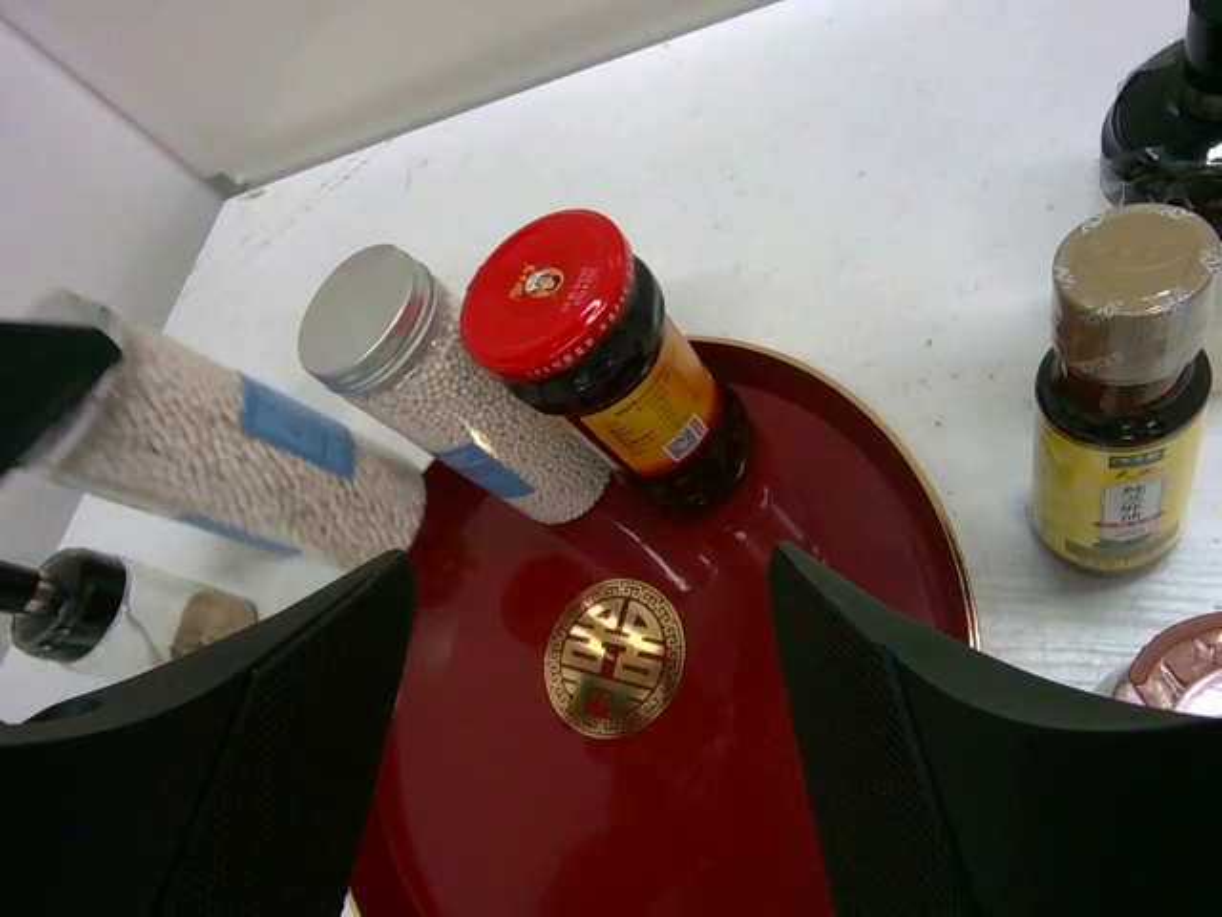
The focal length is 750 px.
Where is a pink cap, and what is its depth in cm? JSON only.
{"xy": [1175, 671], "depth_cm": 15.3}
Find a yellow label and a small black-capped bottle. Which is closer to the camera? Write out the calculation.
Yellow label: pixel (1074, 491), depth ≈ 21.0 cm
Small black-capped bottle: pixel (79, 604), depth ≈ 37.9 cm
Depths: 21.0 < 37.9
Answer: yellow label
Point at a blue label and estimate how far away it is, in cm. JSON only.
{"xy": [298, 425], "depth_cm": 28.5}
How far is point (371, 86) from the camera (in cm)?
66.9
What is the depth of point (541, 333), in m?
0.241
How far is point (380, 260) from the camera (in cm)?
27.8
